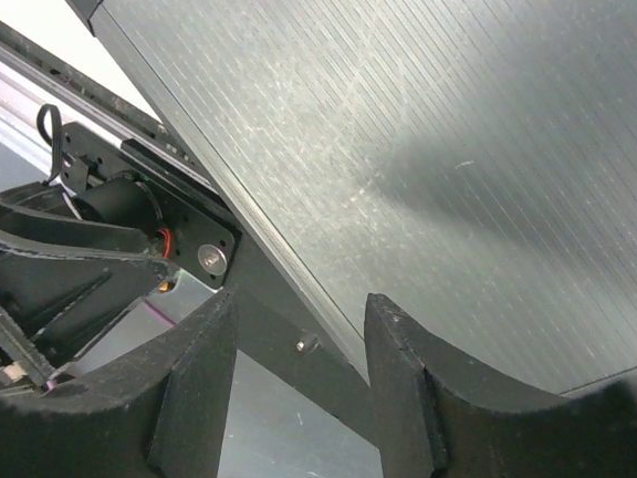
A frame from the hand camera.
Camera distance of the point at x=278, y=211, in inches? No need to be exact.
approximately 9in

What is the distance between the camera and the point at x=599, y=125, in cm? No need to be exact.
approximately 17cm

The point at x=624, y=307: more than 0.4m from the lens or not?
no

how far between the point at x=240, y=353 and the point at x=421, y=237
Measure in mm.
approximately 311mm

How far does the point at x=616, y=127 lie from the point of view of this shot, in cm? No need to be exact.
approximately 16cm

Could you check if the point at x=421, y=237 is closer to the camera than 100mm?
no

